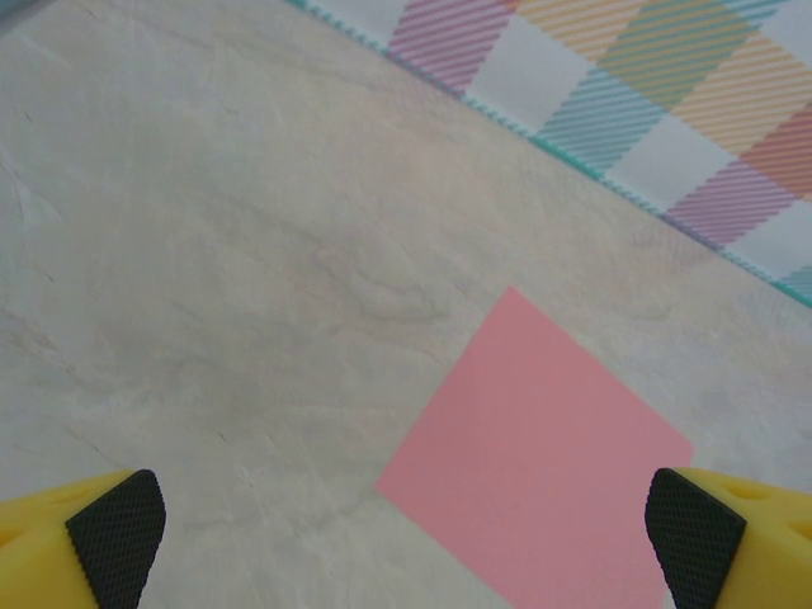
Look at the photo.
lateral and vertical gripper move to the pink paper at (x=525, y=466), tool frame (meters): 0.08 right, then 0.15 down
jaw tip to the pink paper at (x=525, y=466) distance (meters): 0.24
